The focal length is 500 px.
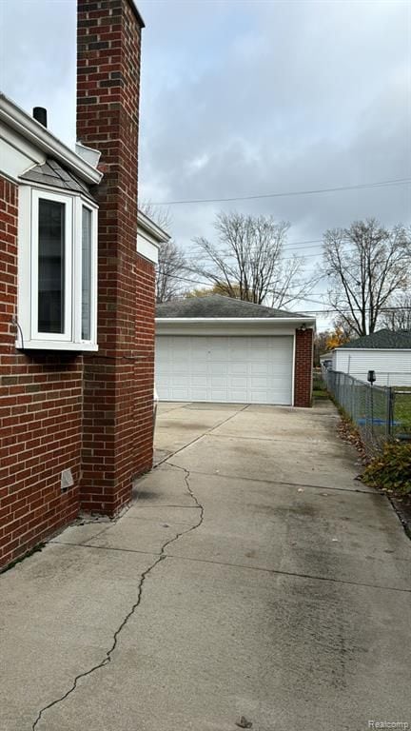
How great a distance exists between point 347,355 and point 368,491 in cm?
2815

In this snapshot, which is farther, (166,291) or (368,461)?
(166,291)

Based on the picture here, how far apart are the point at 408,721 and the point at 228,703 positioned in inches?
32.0

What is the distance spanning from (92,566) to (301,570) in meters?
1.59

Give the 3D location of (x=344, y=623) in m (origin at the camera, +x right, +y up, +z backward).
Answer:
(0.87, -1.61, -3.10)

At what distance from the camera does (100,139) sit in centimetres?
475

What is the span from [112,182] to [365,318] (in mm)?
44762

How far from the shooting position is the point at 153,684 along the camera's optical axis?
7.97 feet

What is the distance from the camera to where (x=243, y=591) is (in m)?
3.46

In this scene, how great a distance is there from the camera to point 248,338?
16.7 metres

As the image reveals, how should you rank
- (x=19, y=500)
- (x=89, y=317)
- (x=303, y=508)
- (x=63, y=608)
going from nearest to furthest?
(x=63, y=608), (x=19, y=500), (x=89, y=317), (x=303, y=508)

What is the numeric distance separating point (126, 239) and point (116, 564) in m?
3.00

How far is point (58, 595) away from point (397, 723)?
2089 mm

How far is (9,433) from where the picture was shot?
361 cm

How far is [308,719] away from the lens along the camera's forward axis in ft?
7.36

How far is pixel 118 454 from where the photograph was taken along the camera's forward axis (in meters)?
4.81

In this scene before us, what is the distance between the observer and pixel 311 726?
219 cm

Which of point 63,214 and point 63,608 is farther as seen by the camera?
point 63,214

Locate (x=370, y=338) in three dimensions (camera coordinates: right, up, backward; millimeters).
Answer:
(11335, 1862, -34250)

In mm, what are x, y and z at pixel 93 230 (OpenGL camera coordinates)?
(-1017, 1225, -4539)

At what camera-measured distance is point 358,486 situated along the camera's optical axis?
21.2ft

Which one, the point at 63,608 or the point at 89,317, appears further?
the point at 89,317

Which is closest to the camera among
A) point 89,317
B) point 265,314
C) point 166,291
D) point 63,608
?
point 63,608
